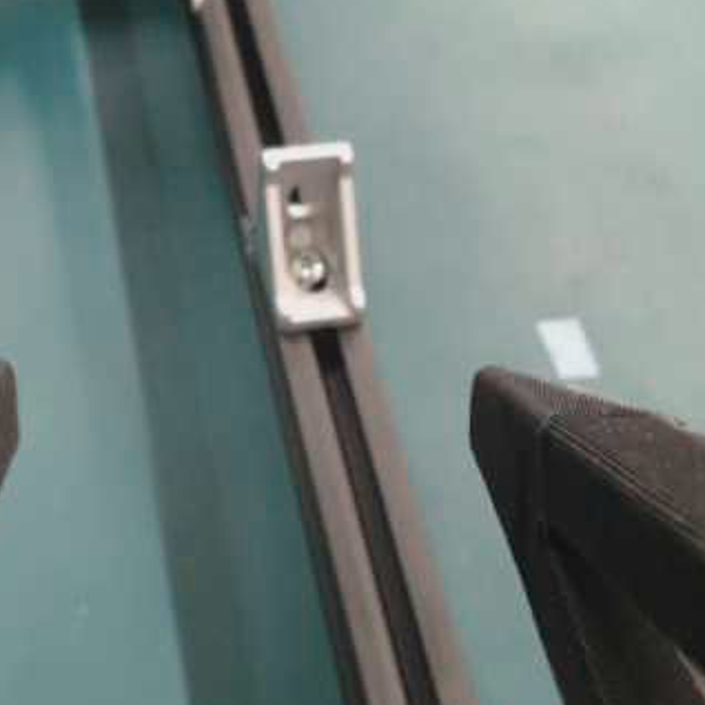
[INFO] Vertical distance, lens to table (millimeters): 264
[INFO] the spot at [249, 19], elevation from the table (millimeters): 35
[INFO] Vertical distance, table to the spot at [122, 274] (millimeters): 0
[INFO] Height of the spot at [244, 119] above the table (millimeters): 34
